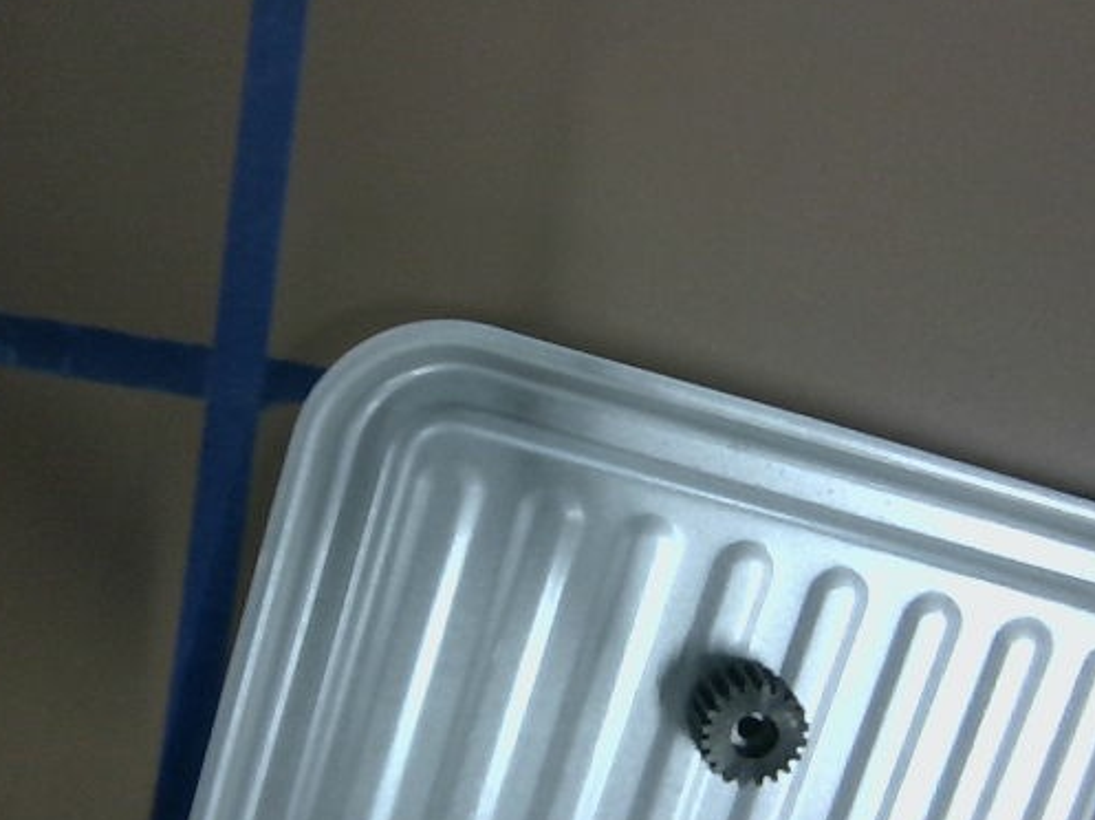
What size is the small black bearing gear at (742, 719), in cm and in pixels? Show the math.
True size ≈ 2.2 cm
Endpoints: (702, 679), (788, 765)
Apparent size = √((788 - 702)² + (765 - 679)²) = 122 px
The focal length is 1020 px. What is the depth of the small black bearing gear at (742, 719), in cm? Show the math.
Depth = focal length × true size / apparent size = 1020 × 2.2 / 122 = 18.4 cm
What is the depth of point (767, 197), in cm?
19.2
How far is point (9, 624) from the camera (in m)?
0.196
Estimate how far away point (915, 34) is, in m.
0.190
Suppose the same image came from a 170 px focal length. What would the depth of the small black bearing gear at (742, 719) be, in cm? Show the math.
Depth = focal length × true size / apparent size = 170 × 2.2 / 122 = 3.1 cm
